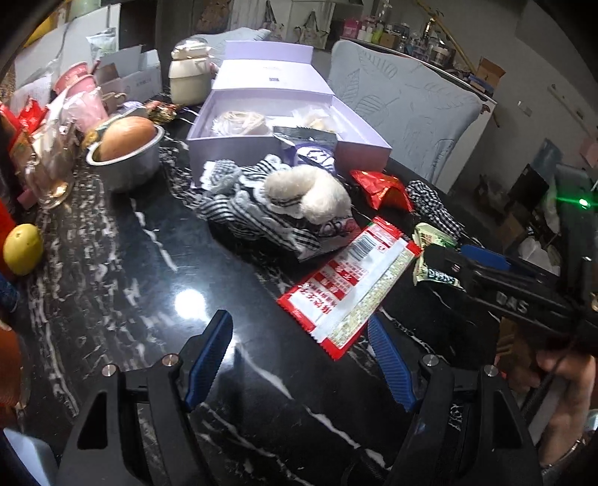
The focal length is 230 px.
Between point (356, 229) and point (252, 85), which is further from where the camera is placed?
point (252, 85)

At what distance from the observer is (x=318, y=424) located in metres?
0.113

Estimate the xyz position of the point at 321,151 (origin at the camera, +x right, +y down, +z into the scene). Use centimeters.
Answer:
(2.0, -8.6, 18.1)

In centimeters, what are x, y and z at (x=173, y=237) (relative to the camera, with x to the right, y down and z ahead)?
(-11.0, -1.4, 18.1)

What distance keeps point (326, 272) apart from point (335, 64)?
0.648m

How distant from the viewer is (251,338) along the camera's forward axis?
142mm

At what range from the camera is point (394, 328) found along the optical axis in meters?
0.096

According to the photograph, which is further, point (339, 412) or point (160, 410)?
point (339, 412)

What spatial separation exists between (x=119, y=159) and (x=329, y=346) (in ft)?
0.814

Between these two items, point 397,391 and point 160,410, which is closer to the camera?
point 160,410

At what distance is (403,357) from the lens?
7.7 centimetres

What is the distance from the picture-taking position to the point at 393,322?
163mm

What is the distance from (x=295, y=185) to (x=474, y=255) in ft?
0.648

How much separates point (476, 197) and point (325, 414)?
2616 millimetres

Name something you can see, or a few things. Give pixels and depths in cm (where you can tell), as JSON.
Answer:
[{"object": "black marble table", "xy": [131, 262], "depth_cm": 15.8}, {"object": "red-and-white packet", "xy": [347, 284], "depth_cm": 16.8}, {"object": "lavender box", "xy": [283, 123]}]

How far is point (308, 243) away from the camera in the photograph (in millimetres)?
151

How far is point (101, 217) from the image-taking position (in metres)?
0.180

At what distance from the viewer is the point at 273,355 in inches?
5.42
